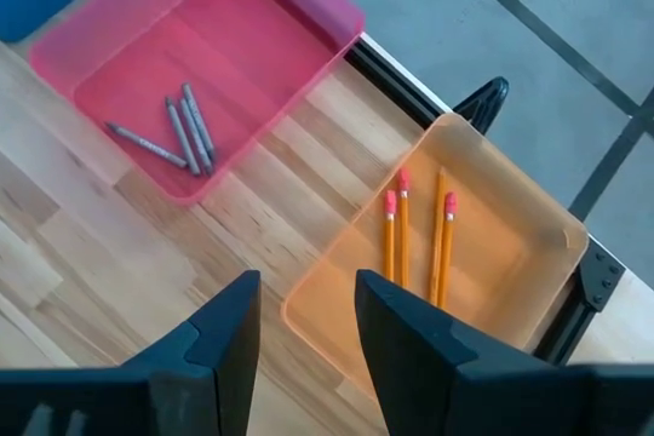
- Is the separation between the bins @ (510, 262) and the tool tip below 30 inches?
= yes
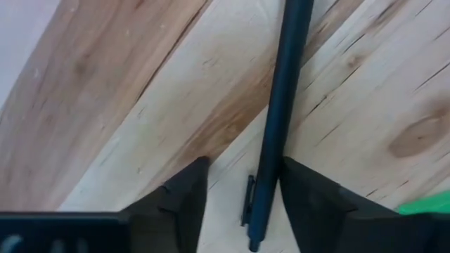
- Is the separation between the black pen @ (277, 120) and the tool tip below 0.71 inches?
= no
